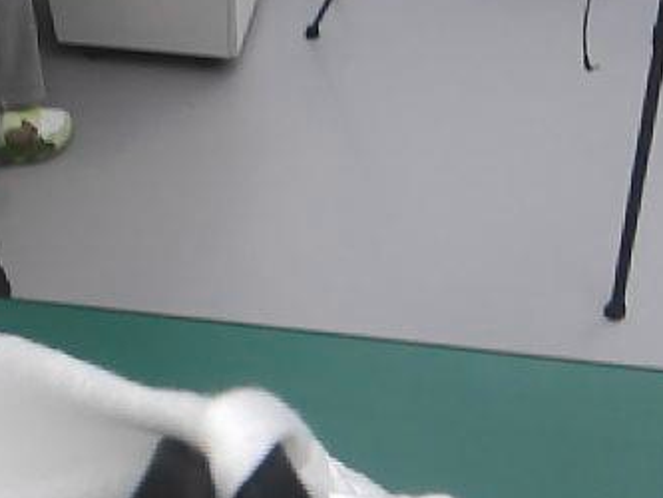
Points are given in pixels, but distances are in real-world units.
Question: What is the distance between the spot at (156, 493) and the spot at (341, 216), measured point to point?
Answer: It comes to 161 cm.

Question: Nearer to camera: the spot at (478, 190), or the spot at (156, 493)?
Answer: It's the spot at (156, 493).

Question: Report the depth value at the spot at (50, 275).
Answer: Estimated at 160 cm.

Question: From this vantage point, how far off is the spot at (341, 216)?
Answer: It's roughly 171 cm from the lens.

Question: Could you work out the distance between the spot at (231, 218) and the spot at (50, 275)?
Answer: The distance is about 33 cm.

